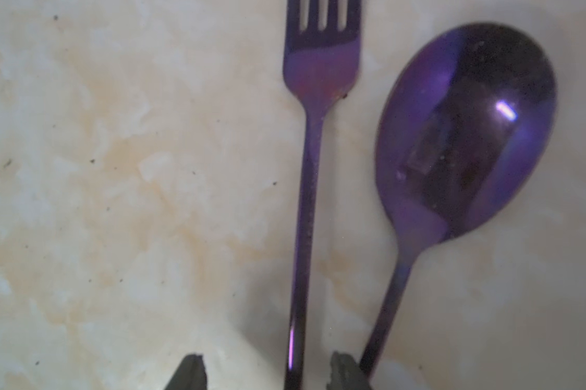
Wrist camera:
Horizontal and vertical move so the jaws point at the purple spoon seen at (x=467, y=132)?
[A] 4.3 centimeters right and 5.3 centimeters down [B] 4.3 centimeters left and 5.3 centimeters down [C] 4.3 centimeters left and 5.3 centimeters up [D] 4.3 centimeters right and 5.3 centimeters up
-> [D] 4.3 centimeters right and 5.3 centimeters up
By how much should the gripper move forward to bring its tips level with the purple fork seen at (x=319, y=62)?
[A] 4.5 centimeters [B] 2.5 centimeters
-> [A] 4.5 centimeters
As the gripper's camera sees it, which way, up or down, to aim at the purple fork seen at (x=319, y=62)?
[A] up [B] down
-> [A] up
In the direction the gripper is pointing, how far off is the purple spoon seen at (x=467, y=132) (centimeters)?
-> 1.8 centimeters
sideways move needed to align with the purple fork seen at (x=319, y=62) (centimeters)?
-> 0.9 centimeters right
